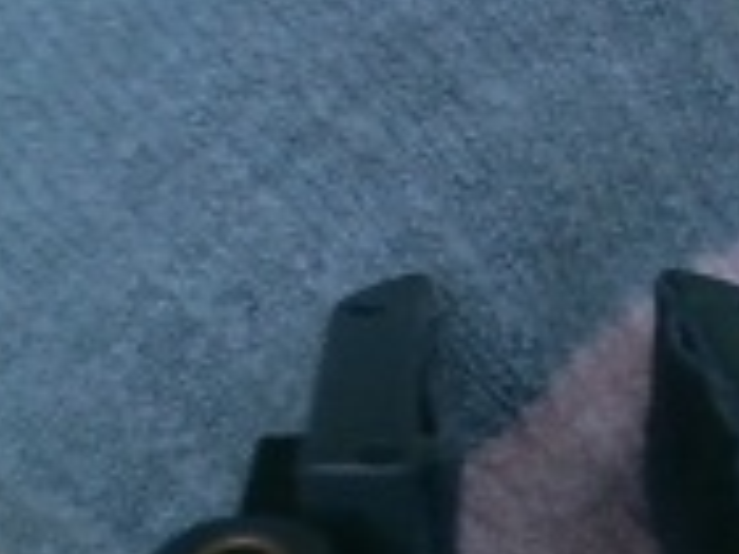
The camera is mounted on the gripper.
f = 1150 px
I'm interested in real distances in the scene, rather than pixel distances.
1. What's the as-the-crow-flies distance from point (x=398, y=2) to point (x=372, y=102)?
0.4 inches or so.
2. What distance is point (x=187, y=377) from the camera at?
Estimated at 4.6 inches.
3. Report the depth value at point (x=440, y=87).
It's about 4.6 inches away.
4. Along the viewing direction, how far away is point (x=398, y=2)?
It's roughly 4.7 inches from the lens.
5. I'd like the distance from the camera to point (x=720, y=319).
Close to 3.5 inches.
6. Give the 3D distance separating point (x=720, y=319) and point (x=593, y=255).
My estimate is 1.0 inches.
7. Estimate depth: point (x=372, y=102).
That's 4.7 inches.
